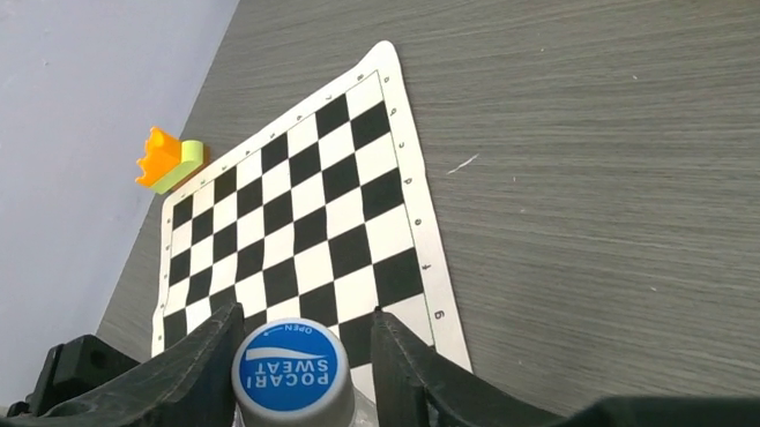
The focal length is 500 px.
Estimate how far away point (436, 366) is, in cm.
9.9
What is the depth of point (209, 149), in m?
0.596
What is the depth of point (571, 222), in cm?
29.4
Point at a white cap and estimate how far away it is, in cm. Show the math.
Location: (289, 376)
Edge pixels: (238, 401), (350, 379)
Size in the image = √((350 − 238)² + (401 − 379)²) = 114 px
Actual size ≈ 2.9 cm
Distance = focal length × actual size / size in the image = 500 × 2.9 / 114 = 12.7 cm
